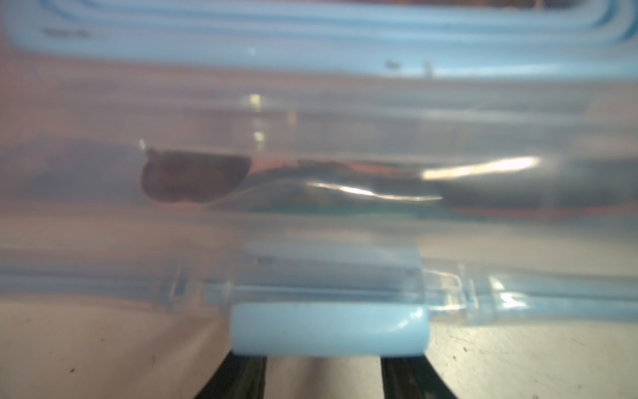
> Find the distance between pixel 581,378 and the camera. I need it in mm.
Approx. 117 millimeters
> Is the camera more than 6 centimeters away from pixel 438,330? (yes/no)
Yes
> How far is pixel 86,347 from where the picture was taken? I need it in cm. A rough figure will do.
Approx. 12 centimeters
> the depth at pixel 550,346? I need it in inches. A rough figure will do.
Approx. 5 inches
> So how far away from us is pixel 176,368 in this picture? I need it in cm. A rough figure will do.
Approx. 12 centimeters
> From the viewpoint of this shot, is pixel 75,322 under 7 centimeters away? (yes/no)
No
